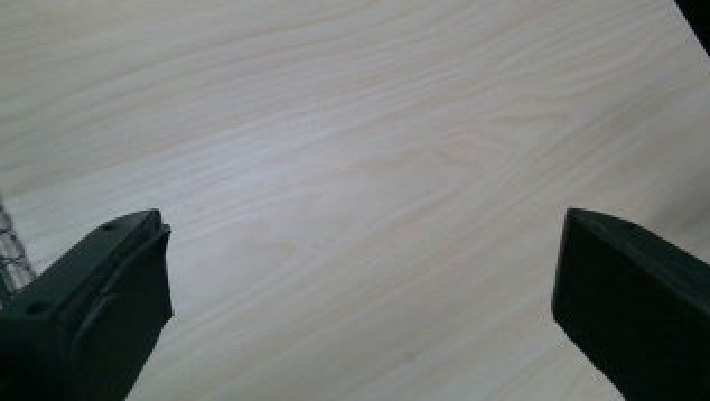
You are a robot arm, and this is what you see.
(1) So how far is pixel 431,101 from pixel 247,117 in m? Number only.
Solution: 0.128
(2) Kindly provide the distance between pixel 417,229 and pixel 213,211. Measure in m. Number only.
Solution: 0.126
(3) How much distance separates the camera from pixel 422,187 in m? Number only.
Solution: 0.318
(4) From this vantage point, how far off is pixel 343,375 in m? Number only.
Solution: 0.269
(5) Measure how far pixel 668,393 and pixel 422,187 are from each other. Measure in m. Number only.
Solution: 0.246
